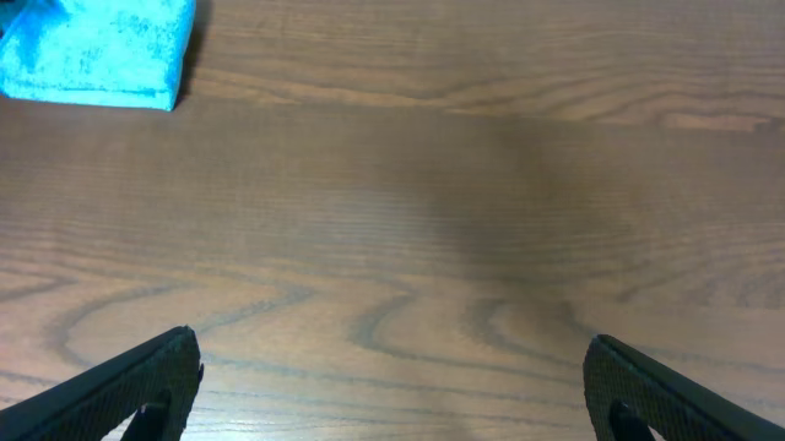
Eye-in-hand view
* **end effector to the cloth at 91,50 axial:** 303 mm.
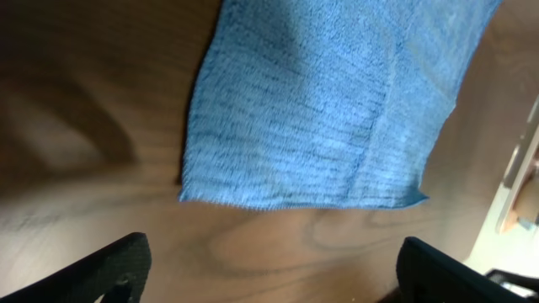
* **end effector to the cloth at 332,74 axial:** 107 mm.
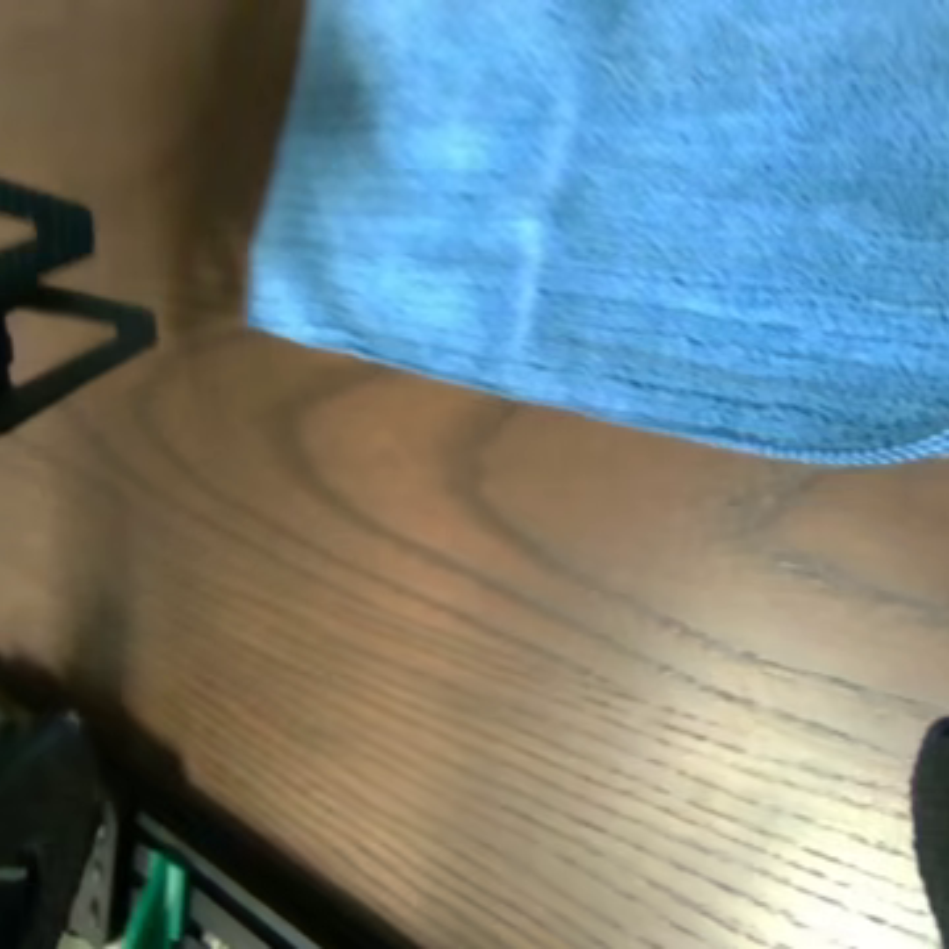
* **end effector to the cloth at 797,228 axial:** 133 mm.
